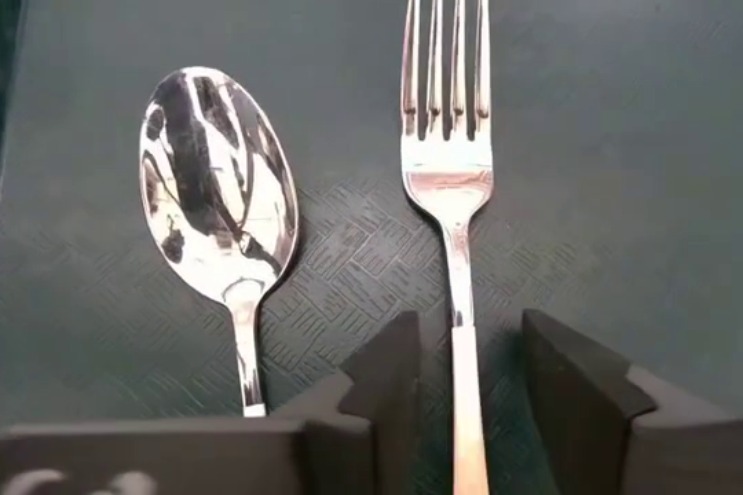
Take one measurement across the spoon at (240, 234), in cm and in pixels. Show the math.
Actual size ≈ 3.4 cm
Edges: (170, 264), (297, 211)
Size in pixels = √((297 − 170)² + (264 − 211)²) = 138 px
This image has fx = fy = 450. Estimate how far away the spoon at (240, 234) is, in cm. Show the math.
Distance from the camera = focal length × actual size ÷ size in pixels = 450 × 3.4 ÷ 138 = 11.1 cm
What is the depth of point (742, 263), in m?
0.140
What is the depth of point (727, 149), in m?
0.151
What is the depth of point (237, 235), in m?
0.111
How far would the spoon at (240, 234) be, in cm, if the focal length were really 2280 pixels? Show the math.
Distance from the camera = focal length × actual size ÷ size in pixels = 2280 × 3.4 ÷ 138 = 56.2 cm
